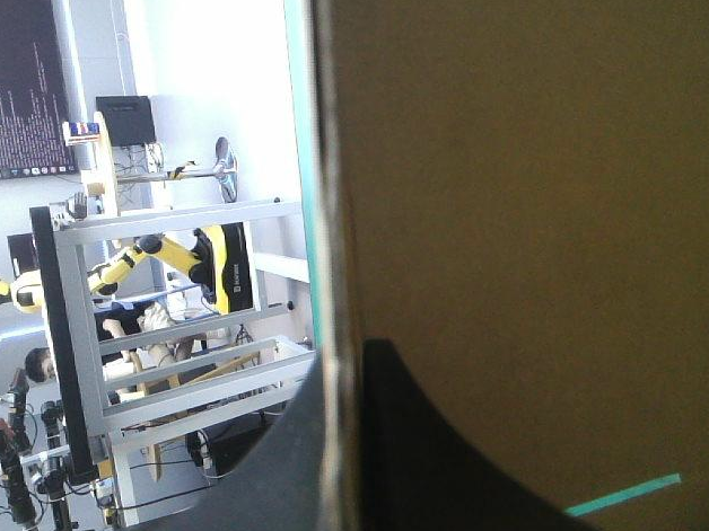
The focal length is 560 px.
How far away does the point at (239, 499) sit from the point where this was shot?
6.7 cm

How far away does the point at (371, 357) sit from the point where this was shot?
10.7 cm

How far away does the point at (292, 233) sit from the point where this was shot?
304.0 cm

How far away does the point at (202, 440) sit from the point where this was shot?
230.7 cm

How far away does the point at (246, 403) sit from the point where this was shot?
229.7 cm

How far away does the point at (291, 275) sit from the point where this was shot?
306.9 cm

